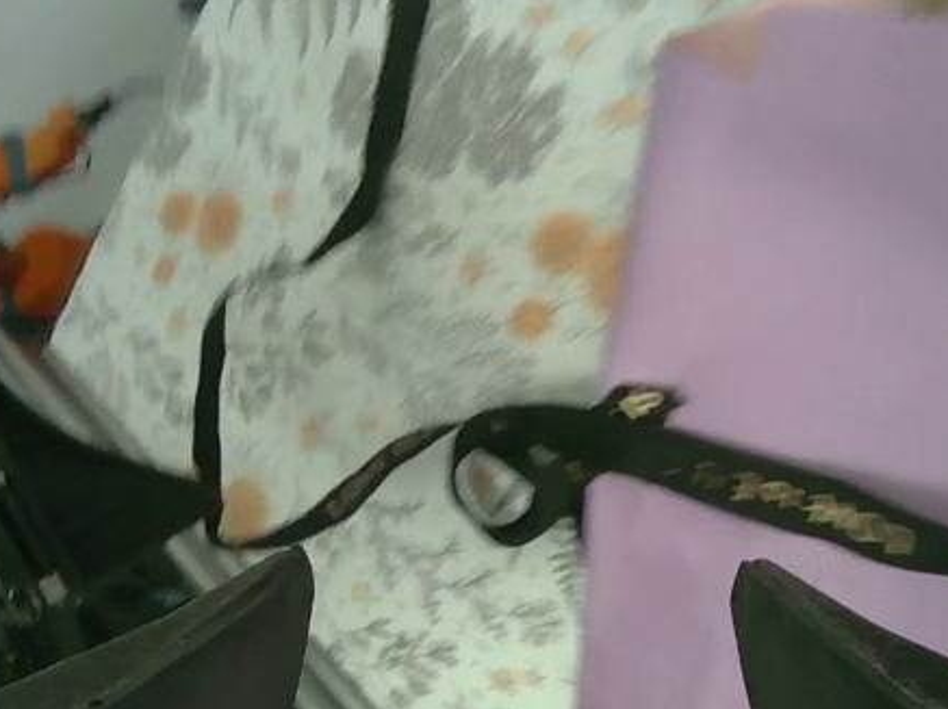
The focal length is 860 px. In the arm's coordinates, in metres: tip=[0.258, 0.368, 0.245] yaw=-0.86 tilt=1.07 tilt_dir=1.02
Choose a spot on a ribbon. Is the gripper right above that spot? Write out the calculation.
Ribbon: at (786, 493)
Going straight down, the gripper lands at: (800, 570)
Offset right in the image ≈ 0.004 m
Offset up in the image ≈ 0.028 m
Image right, in the arm's axes = (cos(yaw), sin(yaw)) = (cos(-0.86), sin(-0.86)) = (0.652, -0.758)
Image up, in the arm's axes = (-sin(yaw), cos(yaw)) = (0.758, 0.652)
Move = offset right · image right + offset up · image up = 0.004 · (0.652, -0.758) + 0.028 · (0.758, 0.652) = (0.024, 0.015) m
New position = tip + move = (0.258, 0.368) + (0.024, 0.015) = (0.282, 0.383) m
Distance to move = √(0.024² + 0.015²) = 0.028 m
Lined up (within 0.02 m)? 0.028 ≥ 0.02, so no
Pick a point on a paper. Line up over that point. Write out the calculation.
Paper: at (916, 252)
Going straight down, the gripper lands at: (800, 570)
Offset right in the image ≈ 0.053 m
Offset up in the image ≈ 0.110 m
Image right, in the arm's axes = (cos(yaw), sin(yaw)) = (cos(-0.86), sin(-0.86)) = (0.652, -0.758)
Image up, in the arm's axes = (-sin(yaw), cos(yaw)) = (0.758, 0.652)
Move = offset right · image right + offset up · image up = 0.053 · (0.652, -0.758) + 0.110 · (0.758, 0.652) = (0.118, 0.032) m
New position = tip + move = (0.258, 0.368) + (0.118, 0.032) = (0.376, 0.400) m
Distance to move = √(0.118² + 0.032²) = 0.122 m
Lined up already (within 0.02 m)? 0.122 ≥ 0.02, so no
